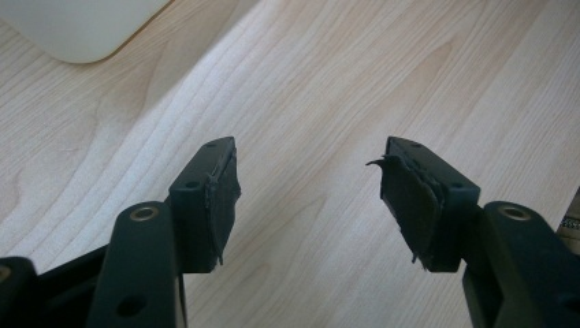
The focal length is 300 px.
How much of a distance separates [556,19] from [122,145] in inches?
12.29

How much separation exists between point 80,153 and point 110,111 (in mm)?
28

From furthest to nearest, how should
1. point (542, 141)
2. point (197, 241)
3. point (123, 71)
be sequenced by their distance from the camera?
point (542, 141) → point (123, 71) → point (197, 241)

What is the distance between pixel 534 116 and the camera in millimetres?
199

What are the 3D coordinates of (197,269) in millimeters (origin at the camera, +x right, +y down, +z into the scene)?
(-26, 29, 83)

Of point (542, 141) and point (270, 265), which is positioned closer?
point (270, 265)

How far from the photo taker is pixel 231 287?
15.4 cm

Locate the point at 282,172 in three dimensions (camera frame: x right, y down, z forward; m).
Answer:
(-0.004, 0.005, 0.171)

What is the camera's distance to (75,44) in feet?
0.522

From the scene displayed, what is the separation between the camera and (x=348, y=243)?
16.6 centimetres

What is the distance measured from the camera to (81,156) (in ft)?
0.527

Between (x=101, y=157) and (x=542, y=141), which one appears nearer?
(x=101, y=157)

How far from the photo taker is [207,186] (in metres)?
0.079

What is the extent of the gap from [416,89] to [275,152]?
0.336ft

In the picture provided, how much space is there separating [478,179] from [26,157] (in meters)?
0.259

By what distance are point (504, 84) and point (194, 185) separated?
0.722 ft

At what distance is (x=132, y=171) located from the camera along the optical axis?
0.531 feet

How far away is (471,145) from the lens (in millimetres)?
189

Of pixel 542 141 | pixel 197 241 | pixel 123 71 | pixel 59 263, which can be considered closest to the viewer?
pixel 197 241

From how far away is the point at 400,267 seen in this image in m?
0.166

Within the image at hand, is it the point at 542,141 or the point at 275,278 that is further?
the point at 542,141

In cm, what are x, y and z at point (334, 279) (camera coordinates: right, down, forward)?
(2.4, 6.2, 16.0)

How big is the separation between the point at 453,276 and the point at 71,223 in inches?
8.23
